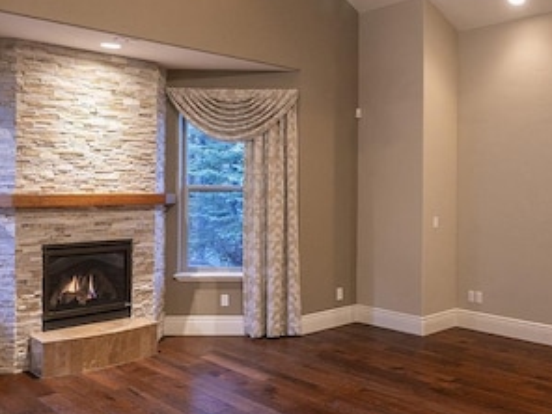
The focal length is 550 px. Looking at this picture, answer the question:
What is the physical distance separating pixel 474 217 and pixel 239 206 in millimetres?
2484

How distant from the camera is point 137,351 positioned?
501cm

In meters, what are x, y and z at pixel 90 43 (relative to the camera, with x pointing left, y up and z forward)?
(1.52, 1.37, 4.76)

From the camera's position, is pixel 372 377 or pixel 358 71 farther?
pixel 358 71

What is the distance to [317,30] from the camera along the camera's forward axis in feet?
18.8

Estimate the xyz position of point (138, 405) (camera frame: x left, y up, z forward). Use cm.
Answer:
(91, -135, 399)

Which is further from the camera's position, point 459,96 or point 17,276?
point 459,96

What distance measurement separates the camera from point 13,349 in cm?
476

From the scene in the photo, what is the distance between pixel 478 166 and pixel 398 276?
4.73 ft

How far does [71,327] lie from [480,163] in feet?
13.8

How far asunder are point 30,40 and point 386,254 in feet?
12.6

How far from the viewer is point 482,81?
18.3ft

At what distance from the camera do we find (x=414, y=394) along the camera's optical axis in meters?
3.98

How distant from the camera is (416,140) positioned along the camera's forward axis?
217 inches

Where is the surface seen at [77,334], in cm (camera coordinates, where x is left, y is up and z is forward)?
(160, -104, 481)

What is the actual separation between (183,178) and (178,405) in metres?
2.53

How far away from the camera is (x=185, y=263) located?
587cm

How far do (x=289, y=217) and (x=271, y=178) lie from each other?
441 millimetres

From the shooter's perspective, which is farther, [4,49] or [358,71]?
[358,71]

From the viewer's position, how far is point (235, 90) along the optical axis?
5648 mm

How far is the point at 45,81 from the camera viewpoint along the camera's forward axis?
189 inches
